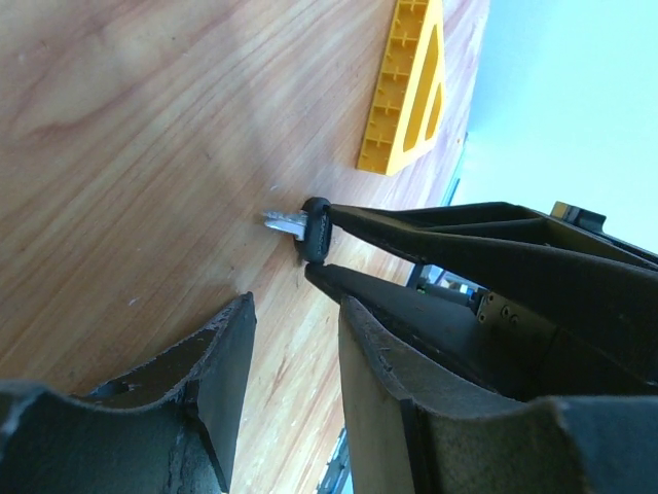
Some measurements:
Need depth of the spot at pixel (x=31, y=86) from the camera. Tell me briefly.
Roughly 2.5 inches.
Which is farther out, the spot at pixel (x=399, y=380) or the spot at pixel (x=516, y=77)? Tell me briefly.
The spot at pixel (x=516, y=77) is more distant.
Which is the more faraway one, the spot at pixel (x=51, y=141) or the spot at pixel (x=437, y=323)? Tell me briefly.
I'd go with the spot at pixel (x=437, y=323).
